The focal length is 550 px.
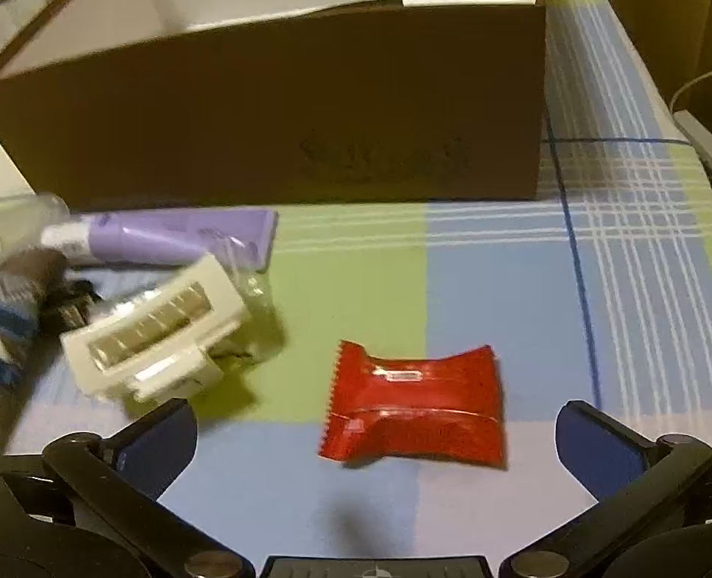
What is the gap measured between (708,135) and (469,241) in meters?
0.55

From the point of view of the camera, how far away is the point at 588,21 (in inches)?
15.05

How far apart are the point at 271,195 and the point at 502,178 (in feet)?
0.43

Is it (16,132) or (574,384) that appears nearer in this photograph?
(574,384)

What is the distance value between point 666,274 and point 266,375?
20.2cm

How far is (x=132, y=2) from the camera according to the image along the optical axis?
43.2cm

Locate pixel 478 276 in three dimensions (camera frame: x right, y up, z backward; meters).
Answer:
(0.060, 0.006, -0.270)

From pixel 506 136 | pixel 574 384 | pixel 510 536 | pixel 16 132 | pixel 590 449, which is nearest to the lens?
pixel 590 449

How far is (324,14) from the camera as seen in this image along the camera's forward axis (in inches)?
8.46

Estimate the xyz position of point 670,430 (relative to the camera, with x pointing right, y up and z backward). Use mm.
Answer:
(131, -61, -202)

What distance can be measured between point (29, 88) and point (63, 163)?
6.2cm

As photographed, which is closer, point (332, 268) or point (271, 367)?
point (271, 367)

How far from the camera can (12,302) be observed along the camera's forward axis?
27.1 cm

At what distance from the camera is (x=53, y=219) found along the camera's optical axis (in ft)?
1.10

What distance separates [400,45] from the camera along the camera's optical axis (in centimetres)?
22.2

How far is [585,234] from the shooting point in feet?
0.89

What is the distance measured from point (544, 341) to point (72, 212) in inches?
12.83

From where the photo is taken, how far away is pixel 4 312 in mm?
269

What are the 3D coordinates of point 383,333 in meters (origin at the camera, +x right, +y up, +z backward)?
(0.013, -0.021, -0.261)

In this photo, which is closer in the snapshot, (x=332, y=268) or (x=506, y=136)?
(x=506, y=136)

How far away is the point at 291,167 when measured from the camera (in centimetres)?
29.8

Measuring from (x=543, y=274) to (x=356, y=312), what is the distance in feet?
0.31

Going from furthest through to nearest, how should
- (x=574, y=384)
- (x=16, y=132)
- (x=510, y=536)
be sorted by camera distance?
1. (x=16, y=132)
2. (x=574, y=384)
3. (x=510, y=536)
